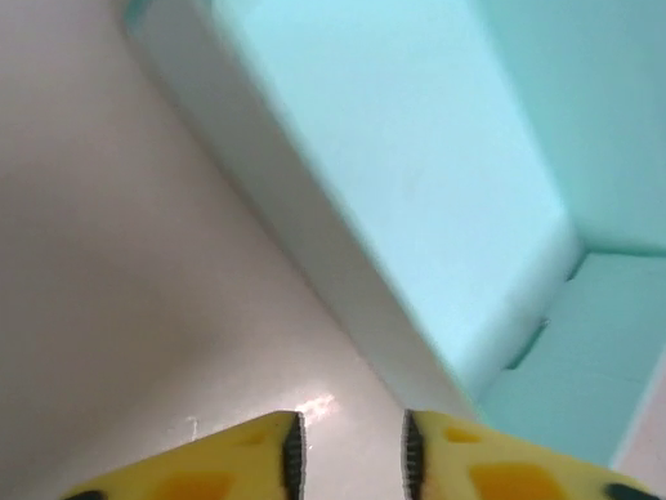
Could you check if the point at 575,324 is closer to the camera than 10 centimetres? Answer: no
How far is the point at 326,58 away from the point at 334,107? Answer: About 12 millimetres apart.
